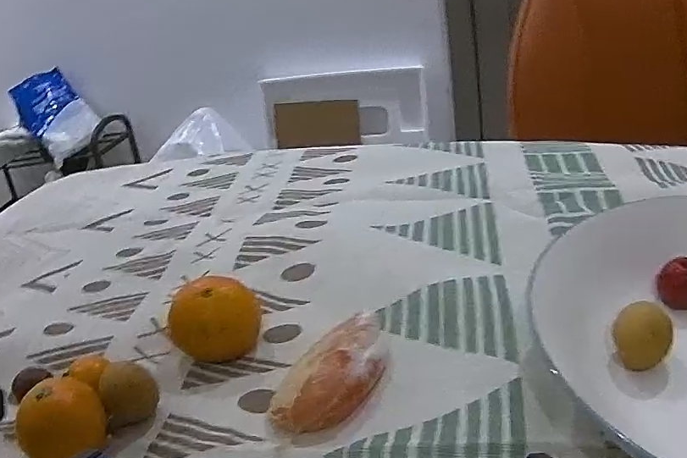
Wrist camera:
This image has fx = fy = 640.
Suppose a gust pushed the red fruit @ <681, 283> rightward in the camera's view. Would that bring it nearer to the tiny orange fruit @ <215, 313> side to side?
no

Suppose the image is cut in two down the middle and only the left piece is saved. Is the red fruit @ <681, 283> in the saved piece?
no

